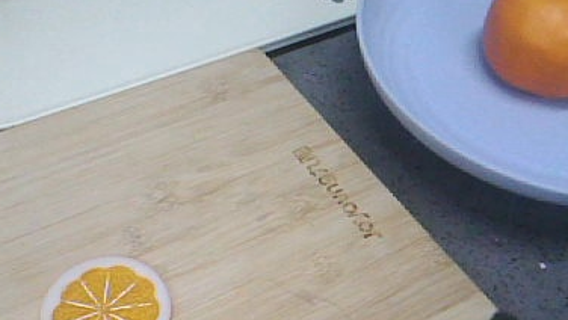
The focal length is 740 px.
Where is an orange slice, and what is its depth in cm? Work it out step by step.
Position in the image: (106, 311)
Opposite edges: (41, 313), (171, 313)
Apparent size = 171 - 41 = 130 px
Real size ≈ 5.6 cm
Distance = focal length * real size / apparent size = 740 * 5.6 / 130 = 31.9 cm
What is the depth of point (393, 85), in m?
0.408
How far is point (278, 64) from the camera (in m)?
0.462
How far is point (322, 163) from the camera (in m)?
0.388
